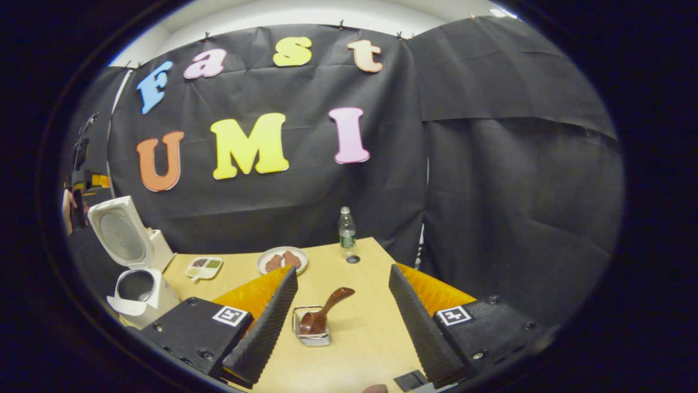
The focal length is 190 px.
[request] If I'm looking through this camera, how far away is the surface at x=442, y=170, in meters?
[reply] 0.902
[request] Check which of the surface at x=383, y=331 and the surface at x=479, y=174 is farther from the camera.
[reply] surface at x=479, y=174
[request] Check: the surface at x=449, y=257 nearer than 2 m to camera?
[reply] yep
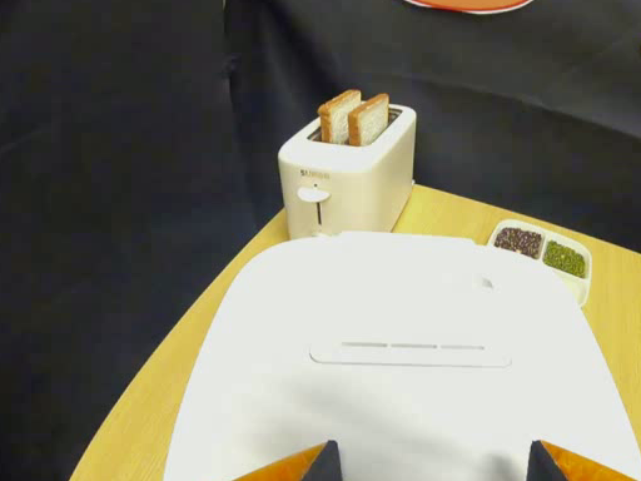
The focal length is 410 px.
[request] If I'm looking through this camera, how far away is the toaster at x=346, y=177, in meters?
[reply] 0.403
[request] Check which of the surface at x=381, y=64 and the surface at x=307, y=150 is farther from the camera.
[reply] surface at x=381, y=64
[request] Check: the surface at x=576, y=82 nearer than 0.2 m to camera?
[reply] nope
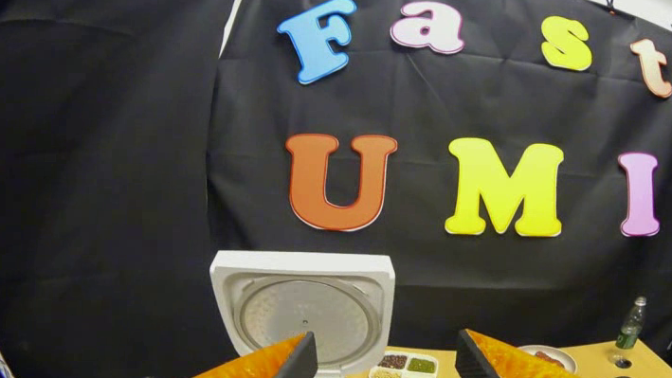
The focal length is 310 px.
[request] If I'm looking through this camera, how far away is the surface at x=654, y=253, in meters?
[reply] 0.485
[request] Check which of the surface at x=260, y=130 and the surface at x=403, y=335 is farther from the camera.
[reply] surface at x=260, y=130
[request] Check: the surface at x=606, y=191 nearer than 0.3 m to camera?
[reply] nope
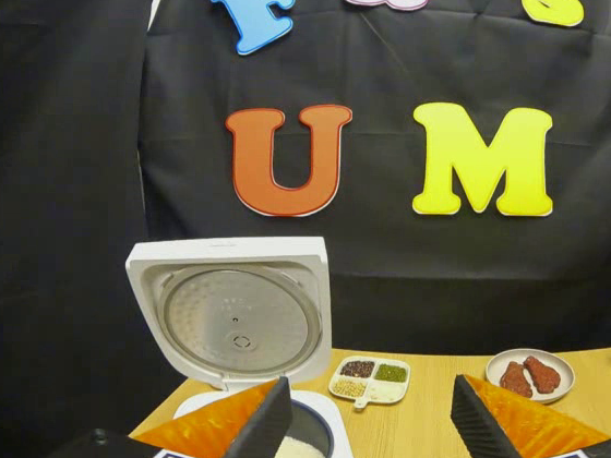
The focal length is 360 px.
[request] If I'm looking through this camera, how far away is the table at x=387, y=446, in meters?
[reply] 0.427
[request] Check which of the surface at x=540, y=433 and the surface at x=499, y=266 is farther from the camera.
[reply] surface at x=499, y=266
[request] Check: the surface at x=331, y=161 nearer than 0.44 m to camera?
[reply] nope
